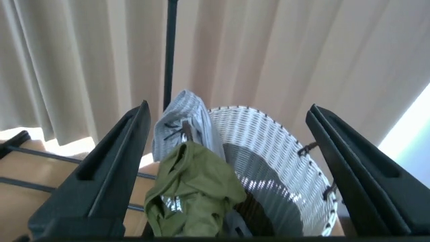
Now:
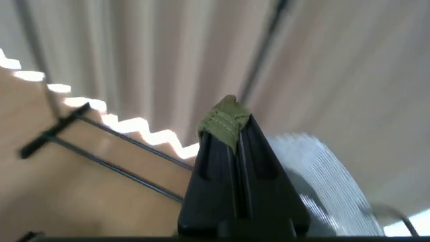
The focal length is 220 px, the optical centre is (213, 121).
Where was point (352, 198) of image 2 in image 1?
[287, 145]
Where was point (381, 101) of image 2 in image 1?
[300, 62]
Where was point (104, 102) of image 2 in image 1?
[41, 127]
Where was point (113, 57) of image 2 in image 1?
[42, 74]
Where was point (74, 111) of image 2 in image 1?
[6, 144]
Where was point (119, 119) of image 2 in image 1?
[62, 143]
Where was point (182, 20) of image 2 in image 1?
[103, 22]
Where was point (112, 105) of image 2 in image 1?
[51, 128]
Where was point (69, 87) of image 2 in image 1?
[0, 121]
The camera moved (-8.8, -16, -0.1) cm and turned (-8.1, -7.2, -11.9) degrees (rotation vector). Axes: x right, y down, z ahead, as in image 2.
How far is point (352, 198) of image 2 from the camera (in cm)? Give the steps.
In image 1: (287, 145)
Lens distortion: small
Without the rotation = (287, 145) rotated by (8.1, 7.2, 11.9) degrees = (314, 133)
Shift in y = 133 - 198 = -65 px
Pixels from centre = 133 - 121 = 12 px
Depth = (focal length × move down - pixels from centre × move ahead) / shift = (220 × (-16) - 12 × (-0.1)) / (-65) = (-3520 - (-1.2)) / (-65) = -3518.8 / (-65) = 54.1 cm
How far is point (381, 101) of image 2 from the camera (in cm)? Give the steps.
In image 1: (300, 62)
Lens distortion: small
Without the rotation = (300, 62) rotated by (8.1, 7.2, 11.9) degrees = (354, 47)
Shift in y = 47 - 101 = -54 px
Pixels from centre = 47 - 121 = -74 px
Depth = (focal length × move down - pixels from centre × move ahead) / shift = (220 × (-16) - (-74) × (-0.1)) / (-54) = (-3520 - 7.4) / (-54) = -3527.4 / (-54) = 65.3 cm
